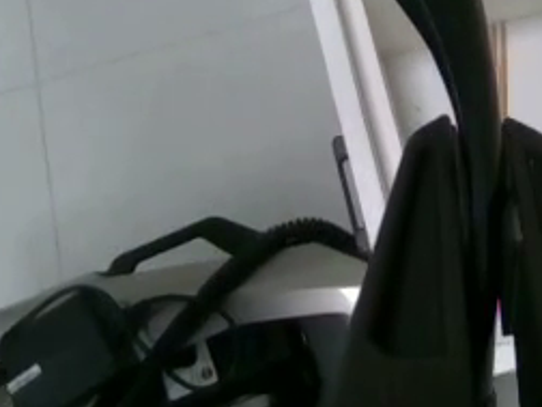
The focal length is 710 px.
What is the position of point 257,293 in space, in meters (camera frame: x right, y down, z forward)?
(-0.011, 0.098, 0.796)

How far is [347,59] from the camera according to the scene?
0.50 m

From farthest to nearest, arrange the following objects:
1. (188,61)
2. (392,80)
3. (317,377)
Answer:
(188,61)
(317,377)
(392,80)

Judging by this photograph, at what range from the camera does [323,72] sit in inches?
41.21

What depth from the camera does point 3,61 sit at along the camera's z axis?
4.070 feet

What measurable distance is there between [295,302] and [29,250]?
1.773ft

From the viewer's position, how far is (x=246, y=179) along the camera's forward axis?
3.477 feet

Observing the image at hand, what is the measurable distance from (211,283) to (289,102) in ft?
1.20

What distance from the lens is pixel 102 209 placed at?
3.713 feet

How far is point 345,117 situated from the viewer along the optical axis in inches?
19.21

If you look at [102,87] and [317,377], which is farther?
[102,87]

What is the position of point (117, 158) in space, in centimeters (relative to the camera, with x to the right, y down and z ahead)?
(-22.4, -7.1, 113.9)

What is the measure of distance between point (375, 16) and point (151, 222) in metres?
0.61

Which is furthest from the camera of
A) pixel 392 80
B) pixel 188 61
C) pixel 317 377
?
pixel 188 61

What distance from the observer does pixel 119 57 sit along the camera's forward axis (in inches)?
45.98

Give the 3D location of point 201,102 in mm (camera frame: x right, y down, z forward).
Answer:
(-100, -155, 1105)

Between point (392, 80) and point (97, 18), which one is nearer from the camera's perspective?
point (392, 80)

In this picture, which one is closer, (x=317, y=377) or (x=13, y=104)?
(x=317, y=377)

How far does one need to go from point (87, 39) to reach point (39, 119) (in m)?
0.14

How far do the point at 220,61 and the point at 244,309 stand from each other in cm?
45.7

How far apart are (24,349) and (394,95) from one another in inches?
18.10

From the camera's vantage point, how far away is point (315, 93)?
104.6cm

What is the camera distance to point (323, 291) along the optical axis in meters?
0.77
